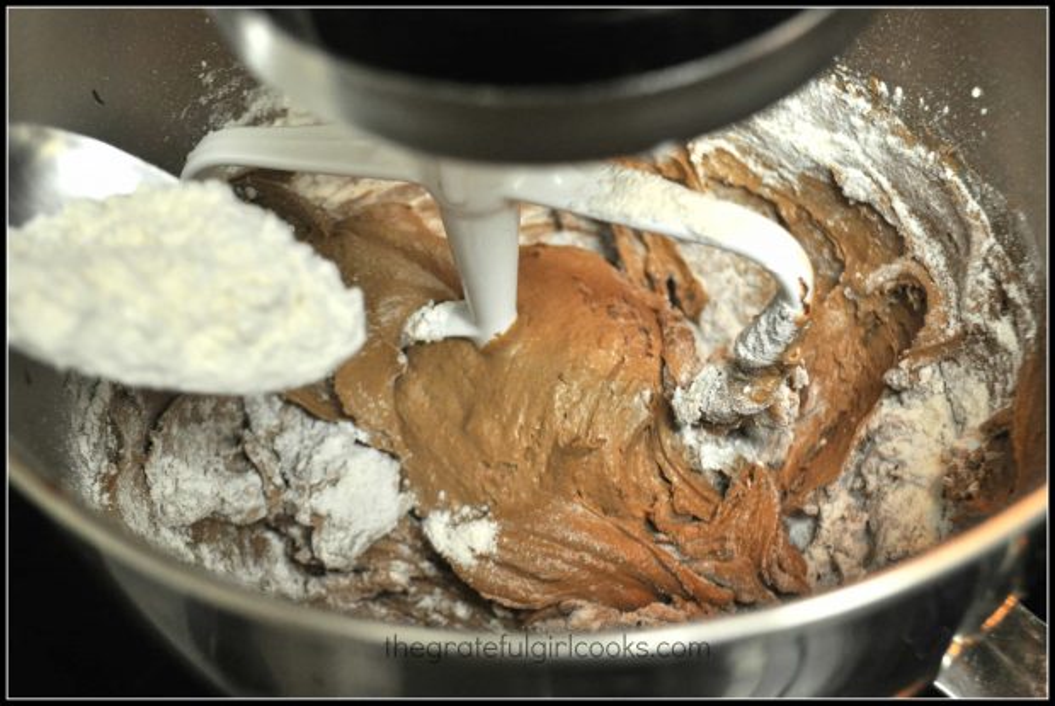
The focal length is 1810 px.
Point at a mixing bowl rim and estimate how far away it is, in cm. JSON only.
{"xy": [647, 635], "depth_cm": 35.0}
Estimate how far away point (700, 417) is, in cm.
49.5
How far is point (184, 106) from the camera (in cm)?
50.3
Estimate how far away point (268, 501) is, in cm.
48.8
